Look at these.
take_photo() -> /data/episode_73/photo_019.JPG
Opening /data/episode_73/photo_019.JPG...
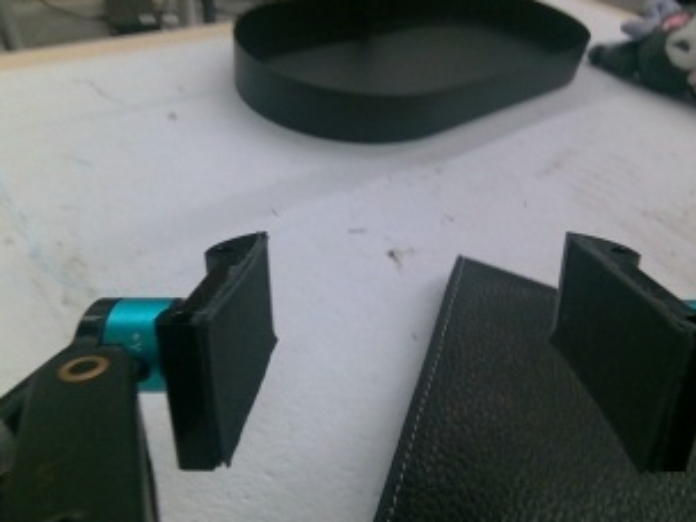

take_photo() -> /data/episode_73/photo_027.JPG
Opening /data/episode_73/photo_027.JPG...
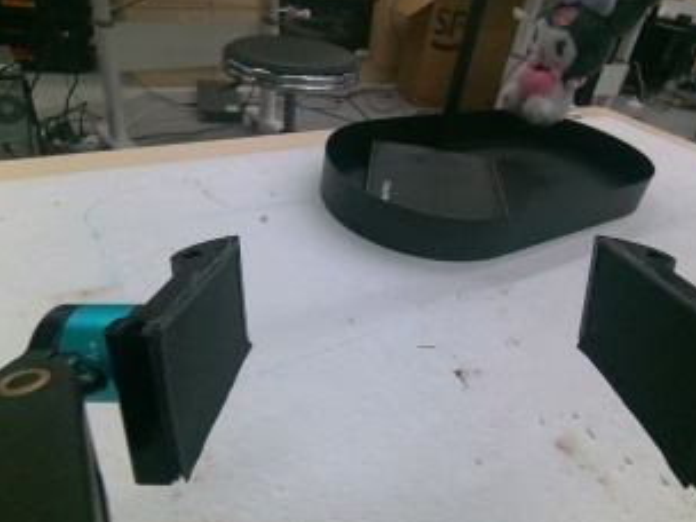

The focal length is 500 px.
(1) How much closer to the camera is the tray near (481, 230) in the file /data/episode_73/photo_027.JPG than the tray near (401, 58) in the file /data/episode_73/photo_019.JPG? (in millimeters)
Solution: 89mm
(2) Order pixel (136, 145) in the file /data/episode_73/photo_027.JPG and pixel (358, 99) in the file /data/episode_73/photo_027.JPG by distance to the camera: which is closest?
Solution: pixel (136, 145) in the file /data/episode_73/photo_027.JPG
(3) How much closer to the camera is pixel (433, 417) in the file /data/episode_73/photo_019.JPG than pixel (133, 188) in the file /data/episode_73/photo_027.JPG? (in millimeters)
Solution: 172mm
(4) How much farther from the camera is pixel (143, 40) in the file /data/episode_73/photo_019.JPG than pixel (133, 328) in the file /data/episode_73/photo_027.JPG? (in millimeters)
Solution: 282mm
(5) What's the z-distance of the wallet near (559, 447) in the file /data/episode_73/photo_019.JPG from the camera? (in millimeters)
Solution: 147mm
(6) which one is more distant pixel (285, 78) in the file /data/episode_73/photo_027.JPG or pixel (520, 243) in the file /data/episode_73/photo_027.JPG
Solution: pixel (285, 78) in the file /data/episode_73/photo_027.JPG
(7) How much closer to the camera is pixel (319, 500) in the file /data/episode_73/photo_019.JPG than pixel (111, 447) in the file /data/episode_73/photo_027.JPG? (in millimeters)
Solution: 38mm
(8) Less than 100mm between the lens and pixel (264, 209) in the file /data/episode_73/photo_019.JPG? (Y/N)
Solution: N
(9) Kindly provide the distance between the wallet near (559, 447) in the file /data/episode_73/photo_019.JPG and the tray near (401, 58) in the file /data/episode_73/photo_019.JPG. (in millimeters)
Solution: 312mm
